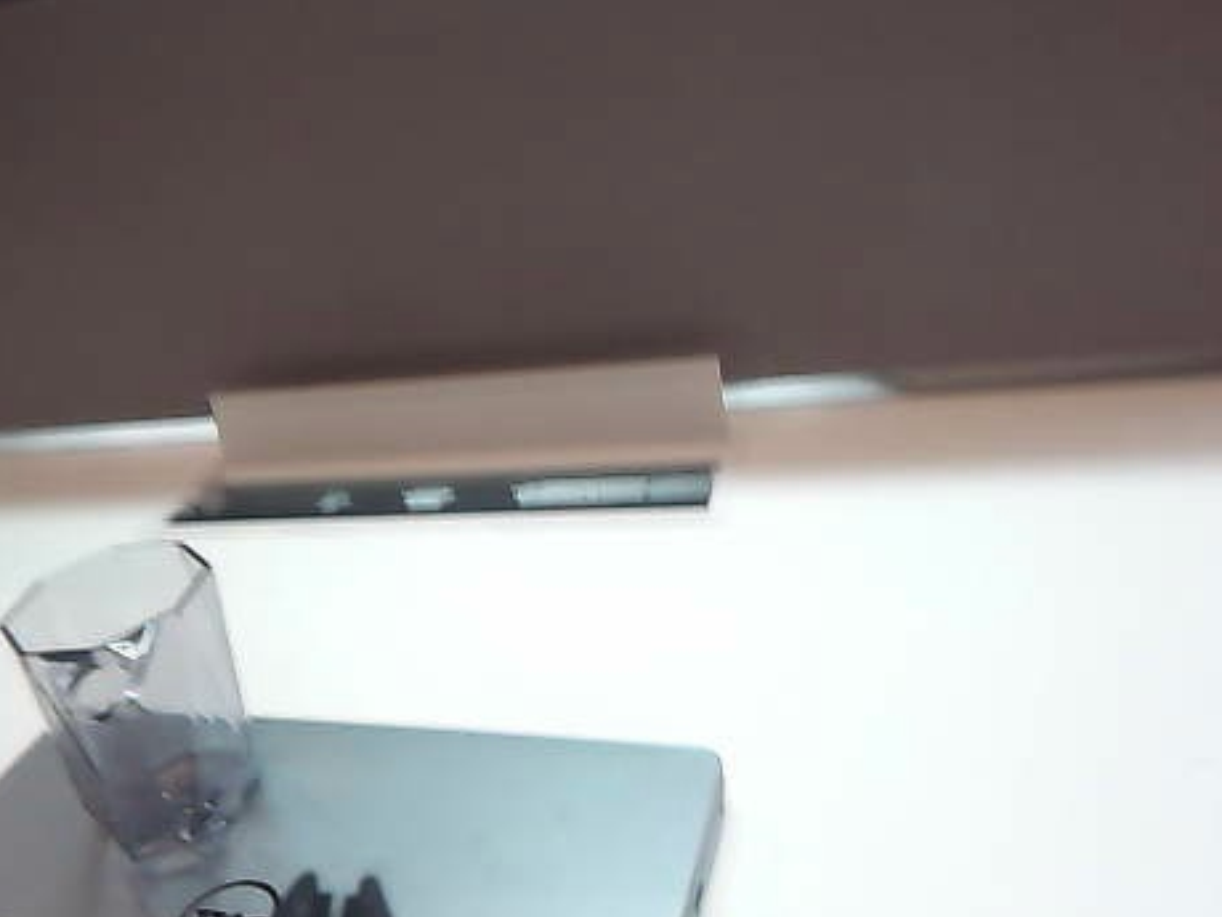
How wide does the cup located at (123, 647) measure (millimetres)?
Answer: 70 mm
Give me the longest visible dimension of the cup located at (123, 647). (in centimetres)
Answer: 12.5 cm
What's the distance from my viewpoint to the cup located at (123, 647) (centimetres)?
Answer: 43.3 cm
